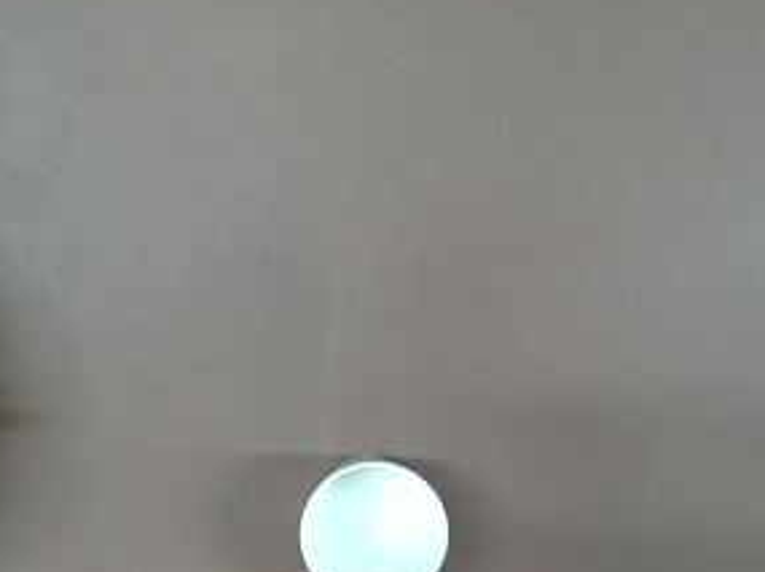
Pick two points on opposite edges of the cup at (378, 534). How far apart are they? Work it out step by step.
Physical size ≈ 8.0 cm
Endpoints: (296, 534), (449, 534)
Size in the image = 449 − 296 = 153 px
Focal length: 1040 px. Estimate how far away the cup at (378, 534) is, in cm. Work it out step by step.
Depth = focal length × physical size / size in the image = 1040 × 8.0 / 153 = 54.4 cm
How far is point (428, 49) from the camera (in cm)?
59.6
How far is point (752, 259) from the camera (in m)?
0.615
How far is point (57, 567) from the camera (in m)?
0.624
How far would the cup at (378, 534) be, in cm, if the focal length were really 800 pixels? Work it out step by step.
Depth = focal length × physical size / size in the image = 800 × 8.0 / 153 = 41.8 cm
